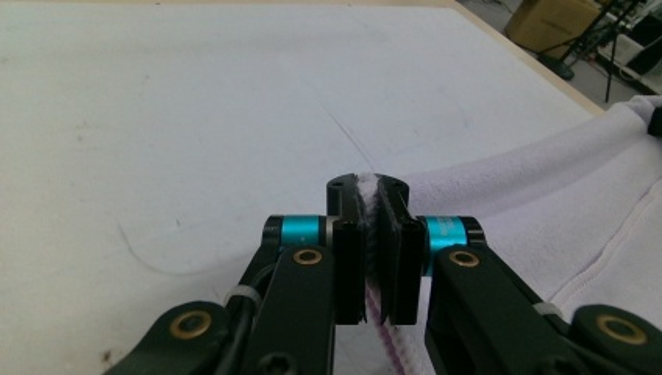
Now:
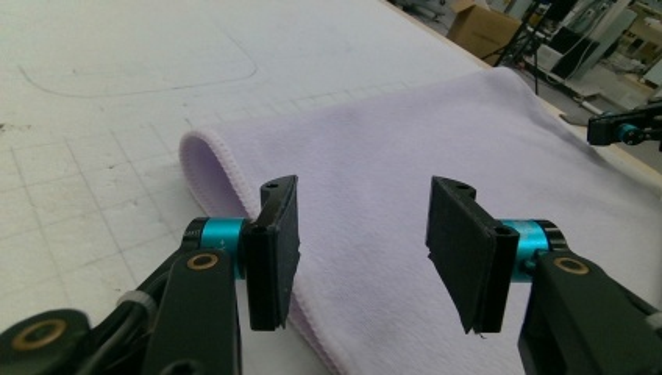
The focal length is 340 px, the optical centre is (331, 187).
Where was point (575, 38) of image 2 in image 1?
[660, 28]
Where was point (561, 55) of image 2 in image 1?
[641, 48]
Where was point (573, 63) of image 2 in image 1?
[655, 57]
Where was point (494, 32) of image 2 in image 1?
[566, 19]
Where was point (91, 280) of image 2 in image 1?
out of view
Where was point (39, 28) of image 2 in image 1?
[137, 147]
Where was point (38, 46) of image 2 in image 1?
[138, 181]
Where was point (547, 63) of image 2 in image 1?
[623, 56]
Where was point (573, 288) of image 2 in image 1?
on the gripper
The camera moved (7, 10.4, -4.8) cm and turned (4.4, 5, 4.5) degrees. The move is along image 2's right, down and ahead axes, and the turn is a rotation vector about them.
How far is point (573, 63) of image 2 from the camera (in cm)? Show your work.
Match in image 1: (655, 57)
Lens distortion: small
Without the rotation = (655, 57) rotated by (-4.4, -5, -4.5) degrees = (586, 73)
Parallax in x = 586 - 573 = 13 px
Pixels from centre = 586 - 331 = 255 px
Depth = (focal length * move right - pixels from centre * move ahead) / parallax = (340 * 7 - 255 * (-4.8)) / 13 = (2380 - (-1224)) / 13 = 3604 / 13 = 277.2 cm
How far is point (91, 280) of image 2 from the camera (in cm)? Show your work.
Match in image 1: out of view, so can't triangulate
Depth: about 12.2 cm
